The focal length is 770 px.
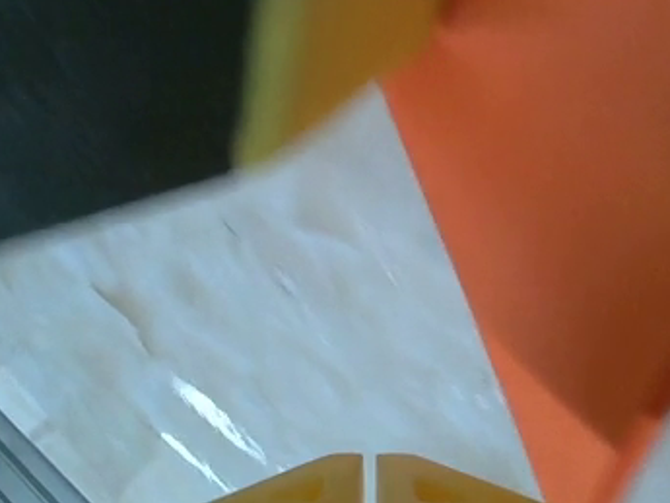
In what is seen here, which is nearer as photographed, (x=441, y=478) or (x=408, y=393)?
(x=441, y=478)

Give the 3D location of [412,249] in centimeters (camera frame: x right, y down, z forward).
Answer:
(1.2, 0.0, 12.2)

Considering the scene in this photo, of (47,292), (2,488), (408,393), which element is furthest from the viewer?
(2,488)

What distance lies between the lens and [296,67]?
7.8 centimetres

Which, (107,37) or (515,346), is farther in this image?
(515,346)

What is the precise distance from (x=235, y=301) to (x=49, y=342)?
90 millimetres

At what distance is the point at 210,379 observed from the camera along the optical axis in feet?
0.569

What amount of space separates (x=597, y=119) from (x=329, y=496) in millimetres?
55

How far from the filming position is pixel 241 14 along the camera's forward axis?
71 mm

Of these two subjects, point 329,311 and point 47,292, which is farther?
point 47,292

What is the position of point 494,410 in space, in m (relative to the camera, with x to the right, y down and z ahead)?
(0.025, 0.025, 0.122)

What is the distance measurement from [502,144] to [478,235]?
0.049 feet

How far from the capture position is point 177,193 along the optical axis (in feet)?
0.257

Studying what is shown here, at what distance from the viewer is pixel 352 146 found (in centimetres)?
12.3

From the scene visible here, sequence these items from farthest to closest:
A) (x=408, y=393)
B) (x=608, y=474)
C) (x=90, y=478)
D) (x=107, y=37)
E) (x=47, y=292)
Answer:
(x=90, y=478) → (x=47, y=292) → (x=408, y=393) → (x=608, y=474) → (x=107, y=37)

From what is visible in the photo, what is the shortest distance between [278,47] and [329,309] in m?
0.072

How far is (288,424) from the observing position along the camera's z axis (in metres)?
0.160

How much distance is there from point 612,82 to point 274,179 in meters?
0.065

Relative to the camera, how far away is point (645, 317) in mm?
99

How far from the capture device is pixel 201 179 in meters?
0.078

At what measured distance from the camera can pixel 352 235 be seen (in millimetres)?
130

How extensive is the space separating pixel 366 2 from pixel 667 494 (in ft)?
0.256

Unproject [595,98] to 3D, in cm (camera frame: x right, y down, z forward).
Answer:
(3.3, -1.9, 9.3)
